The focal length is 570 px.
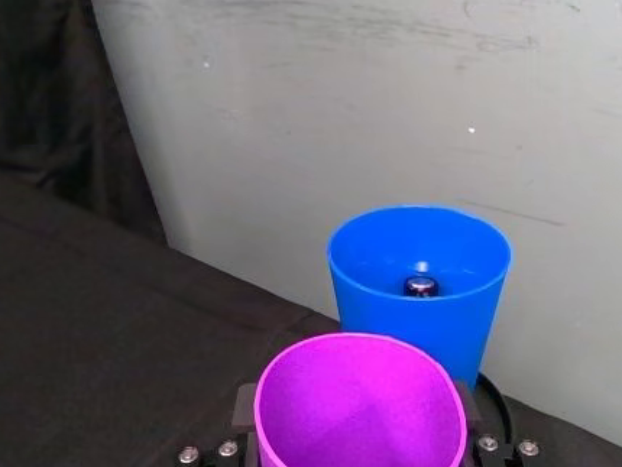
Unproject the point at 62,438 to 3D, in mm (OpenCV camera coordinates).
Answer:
(-157, 130, 363)

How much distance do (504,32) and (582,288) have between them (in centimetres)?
29.3

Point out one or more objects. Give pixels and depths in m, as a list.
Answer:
- blue cup [418,279]: 0.229 m
- purple cup [356,435]: 0.161 m

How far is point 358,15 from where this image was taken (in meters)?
0.633

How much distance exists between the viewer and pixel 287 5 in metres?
0.684

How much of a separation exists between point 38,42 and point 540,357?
787 millimetres

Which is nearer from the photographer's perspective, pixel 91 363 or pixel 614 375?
pixel 91 363

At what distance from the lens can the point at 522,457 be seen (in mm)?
136

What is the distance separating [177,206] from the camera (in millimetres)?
1055

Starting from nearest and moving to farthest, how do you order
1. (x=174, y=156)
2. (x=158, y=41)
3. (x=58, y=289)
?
(x=58, y=289) < (x=158, y=41) < (x=174, y=156)

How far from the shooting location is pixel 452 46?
584mm

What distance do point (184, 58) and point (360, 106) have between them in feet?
1.021

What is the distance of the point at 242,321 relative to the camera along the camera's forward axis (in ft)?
1.446

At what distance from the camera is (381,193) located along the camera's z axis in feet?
2.421

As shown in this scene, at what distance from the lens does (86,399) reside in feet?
1.278

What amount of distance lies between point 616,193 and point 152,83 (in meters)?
0.697

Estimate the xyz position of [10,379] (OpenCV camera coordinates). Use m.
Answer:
(-0.216, 0.105, 0.411)
